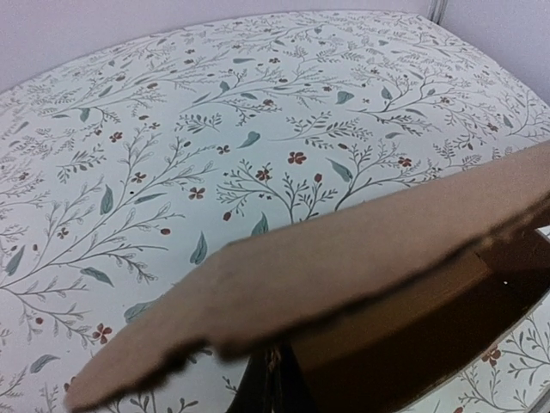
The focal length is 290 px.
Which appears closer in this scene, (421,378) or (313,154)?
(421,378)

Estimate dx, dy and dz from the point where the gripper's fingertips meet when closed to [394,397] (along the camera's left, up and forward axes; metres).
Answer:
(-0.074, -0.066, 0.048)

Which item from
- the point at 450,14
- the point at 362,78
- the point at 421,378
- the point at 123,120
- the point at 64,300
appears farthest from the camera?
the point at 450,14

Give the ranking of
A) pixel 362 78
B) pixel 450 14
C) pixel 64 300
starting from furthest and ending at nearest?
1. pixel 450 14
2. pixel 362 78
3. pixel 64 300

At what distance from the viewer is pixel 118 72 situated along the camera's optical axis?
1.267ft

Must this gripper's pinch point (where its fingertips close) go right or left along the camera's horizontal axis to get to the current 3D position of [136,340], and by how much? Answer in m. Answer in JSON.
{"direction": "left", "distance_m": 0.089}

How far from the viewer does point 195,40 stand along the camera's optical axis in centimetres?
44.3

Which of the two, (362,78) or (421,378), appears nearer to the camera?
(421,378)

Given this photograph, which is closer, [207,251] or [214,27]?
[207,251]

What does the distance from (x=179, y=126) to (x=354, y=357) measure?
267 mm

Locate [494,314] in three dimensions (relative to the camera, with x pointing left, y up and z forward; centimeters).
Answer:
(-16.7, -8.4, 16.5)

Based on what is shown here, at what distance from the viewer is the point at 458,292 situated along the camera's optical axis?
0.180 meters

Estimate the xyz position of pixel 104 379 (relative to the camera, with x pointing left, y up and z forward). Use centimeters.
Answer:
(10.9, -11.5, 14.5)

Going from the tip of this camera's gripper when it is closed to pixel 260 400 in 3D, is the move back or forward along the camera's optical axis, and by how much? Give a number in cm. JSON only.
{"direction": "back", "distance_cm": 3.1}

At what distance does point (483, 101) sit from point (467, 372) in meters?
0.377

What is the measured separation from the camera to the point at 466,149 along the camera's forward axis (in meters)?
0.274

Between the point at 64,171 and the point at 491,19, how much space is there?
33.86 inches

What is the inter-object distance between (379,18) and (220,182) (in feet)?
1.860

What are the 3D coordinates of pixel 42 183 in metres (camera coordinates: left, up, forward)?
(0.246, 0.020, 0.248)

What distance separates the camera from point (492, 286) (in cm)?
17.9

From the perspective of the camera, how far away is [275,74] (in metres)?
0.356

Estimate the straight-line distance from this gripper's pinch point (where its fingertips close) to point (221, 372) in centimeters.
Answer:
8.5

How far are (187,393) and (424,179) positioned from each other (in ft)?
0.835

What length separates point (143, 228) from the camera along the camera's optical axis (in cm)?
21.6

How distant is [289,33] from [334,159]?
32.1 cm

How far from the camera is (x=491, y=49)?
49.6 centimetres

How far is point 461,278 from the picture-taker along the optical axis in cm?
18.7
